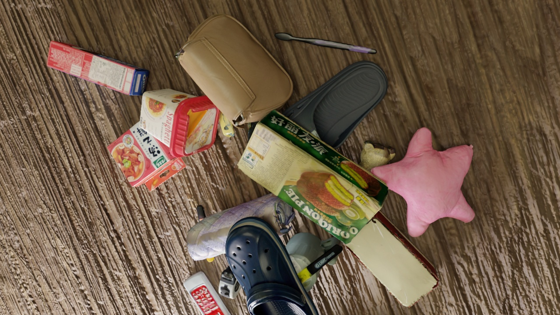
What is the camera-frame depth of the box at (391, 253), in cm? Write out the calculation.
Opposite edges: (363, 227), (427, 294)
True span parallel to the image plane: about 16.9 cm
Span in pixels = sqrt((427 - 363)^2 + (294 - 227)^2) = 93 px
Focal length: about 400 px
Depth = focal length * true span / span in pixels = 400 * 16.9 / 93 = 72.7 cm
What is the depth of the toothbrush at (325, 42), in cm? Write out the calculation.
Opposite edges: (274, 35), (376, 51)
True span parallel to the image plane: about 18.8 cm
Span in pixels = sqrt((376 - 274)^2 + (51 - 35)^2) = 103 px
Depth = focal length * true span / span in pixels = 400 * 18.8 / 103 = 73.0 cm
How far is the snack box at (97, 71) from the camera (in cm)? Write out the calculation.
Opposite edges: (48, 53), (145, 85)
True span parallel to the image plane: about 21.3 cm
Span in pixels = sqrt((145 - 48)^2 + (85 - 53)^2) = 102 px
Depth = focal length * true span / span in pixels = 400 * 21.3 / 102 = 83.5 cm
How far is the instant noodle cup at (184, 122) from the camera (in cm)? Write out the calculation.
Opposite edges: (139, 121), (218, 121)
True span parallel to the image plane: about 15.3 cm
Span in pixels = 218 - 139 = 79 px
Depth = focal length * true span / span in pixels = 400 * 15.3 / 79 = 77.5 cm
